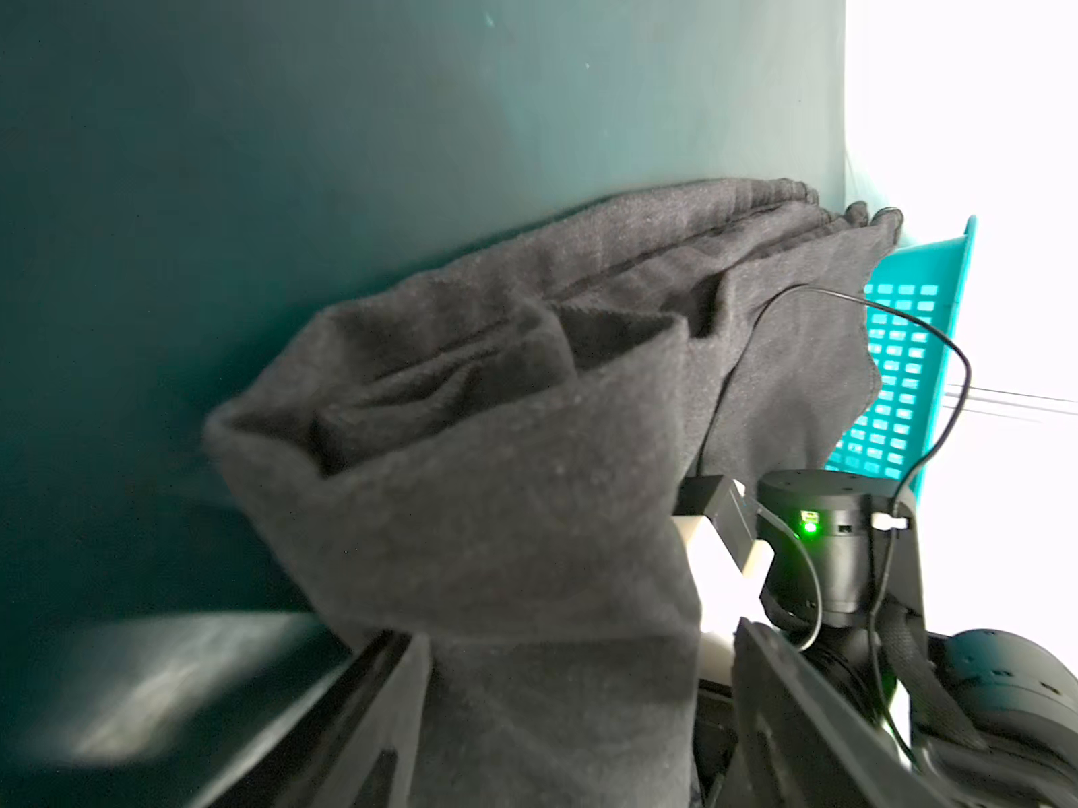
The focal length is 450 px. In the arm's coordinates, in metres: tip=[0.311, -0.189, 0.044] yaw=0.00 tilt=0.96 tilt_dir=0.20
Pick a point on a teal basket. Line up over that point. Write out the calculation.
Teal basket: pixel (918, 279)
Where the gripper would land: (464, 577)
Error right in the image ≈ 0.381 m
Error up in the image ≈ 0.050 m
Image right, in the arm's axes = (cos(yaw), sin(yaw)) = (cos(0.00), sin(0.00)) = (1.000, 0.000)
Image up, in the arm's axes = (-sin(yaw), cos(yaw)) = (0.000, 1.000)
Move = error right × image right + error up × image up = 0.381 × (1.000, 0.000) + 0.050 × (0.000, 1.000) = (0.381, 0.050) m
New position = tip + move = (0.311, -0.189) + (0.381, 0.050) = (0.692, -0.139) m
Distance to move = √(0.381² + 0.050²) = 0.384 m
Lined up before the move (within 0.02 m)? 0.384 ≥ 0.02, so no
